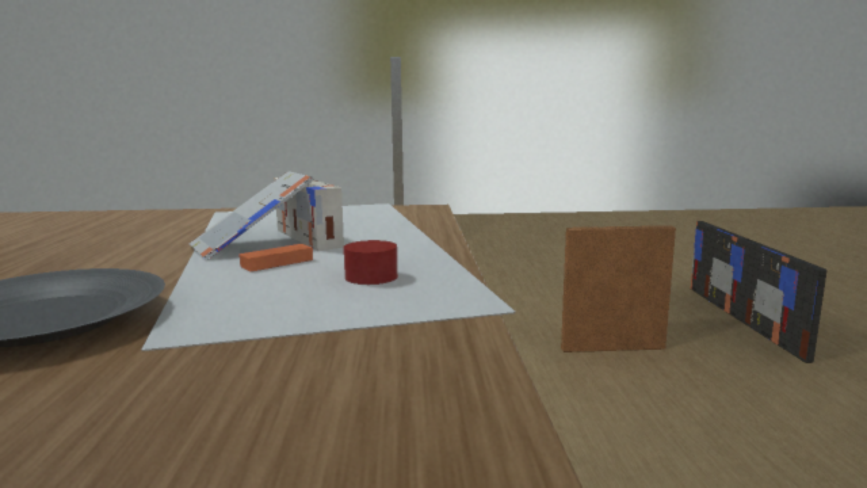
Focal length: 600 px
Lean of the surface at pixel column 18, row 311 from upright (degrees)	89
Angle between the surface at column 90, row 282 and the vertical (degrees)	69
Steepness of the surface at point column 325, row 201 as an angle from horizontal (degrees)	90
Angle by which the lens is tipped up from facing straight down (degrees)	77
